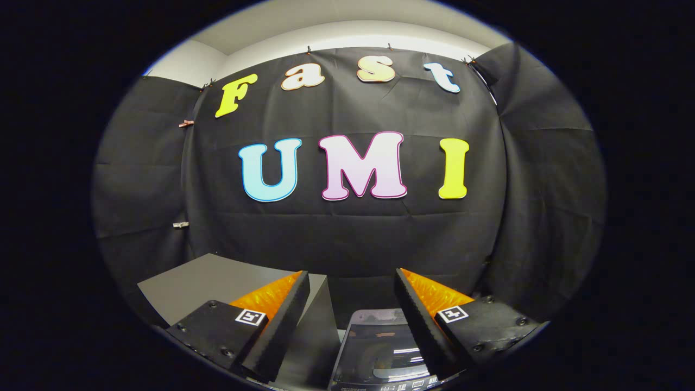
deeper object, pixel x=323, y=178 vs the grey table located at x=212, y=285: Pixel x=323, y=178
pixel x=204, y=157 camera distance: 77 centimeters
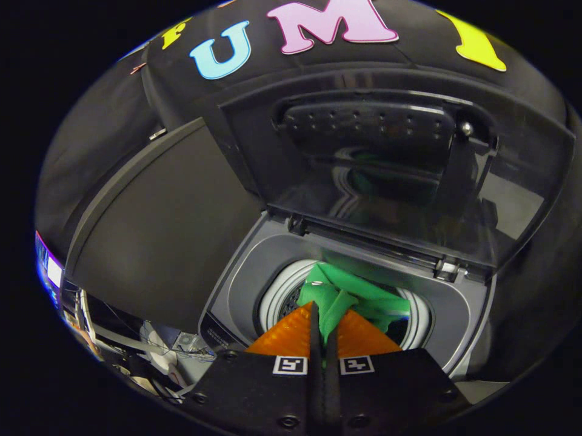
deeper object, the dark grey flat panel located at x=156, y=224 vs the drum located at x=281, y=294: The drum
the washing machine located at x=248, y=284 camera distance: 32 centimeters
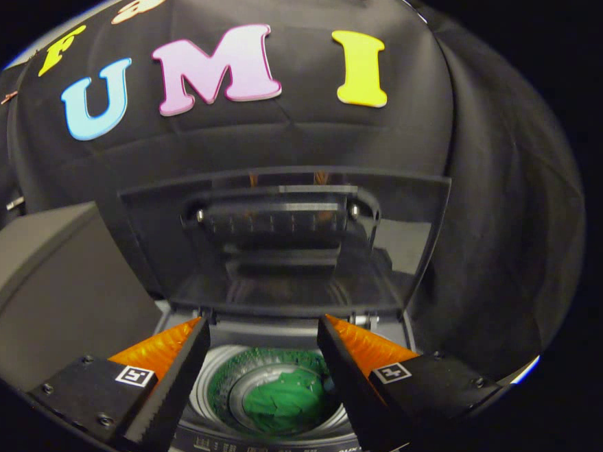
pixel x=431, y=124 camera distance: 59 centimeters
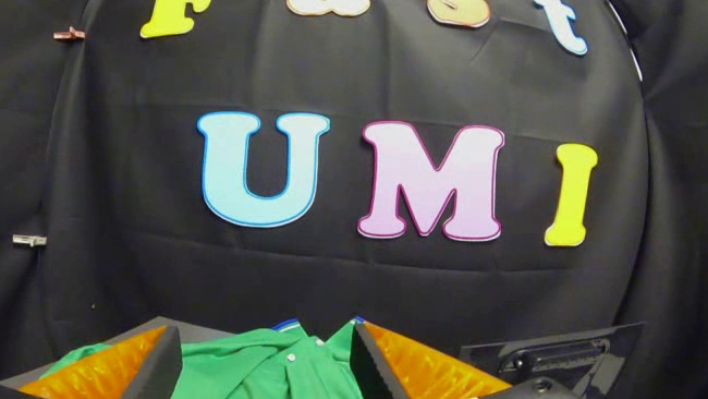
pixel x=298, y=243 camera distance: 86 centimeters
